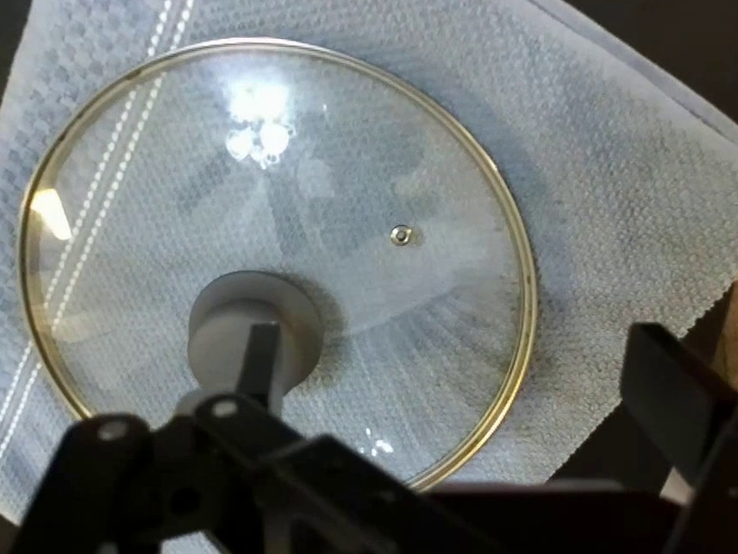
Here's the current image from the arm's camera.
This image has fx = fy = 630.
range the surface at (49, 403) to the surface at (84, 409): 23 mm
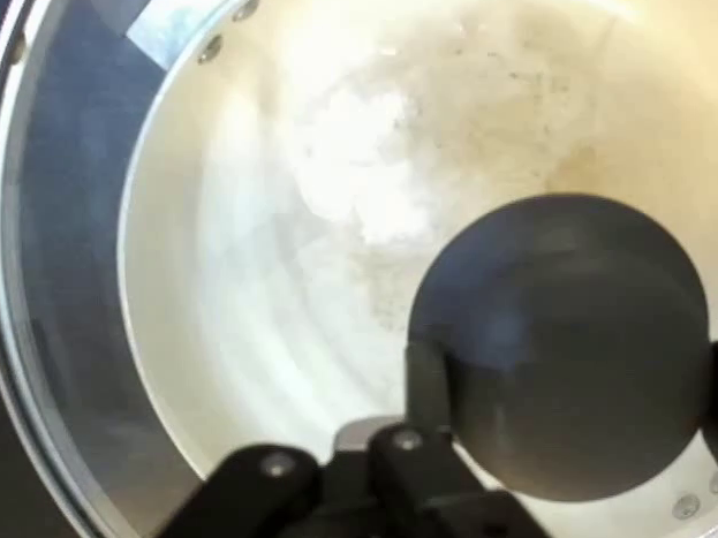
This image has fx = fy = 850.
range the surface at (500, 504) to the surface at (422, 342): 65 mm
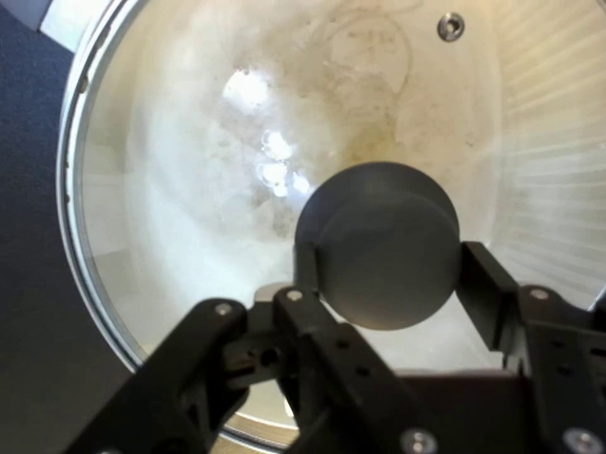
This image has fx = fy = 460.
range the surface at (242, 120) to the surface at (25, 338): 207 mm
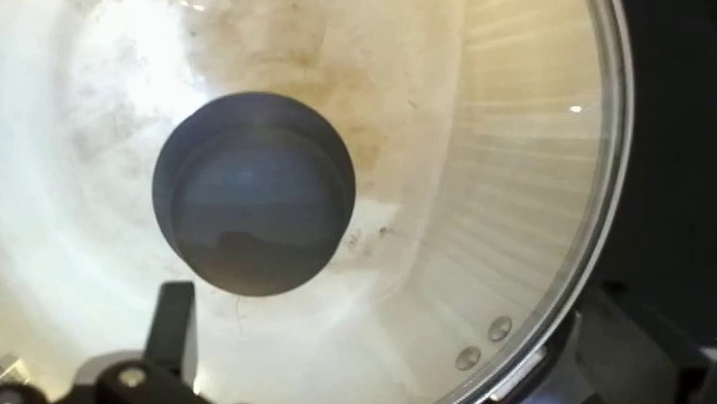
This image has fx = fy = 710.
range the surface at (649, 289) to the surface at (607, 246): 36 mm
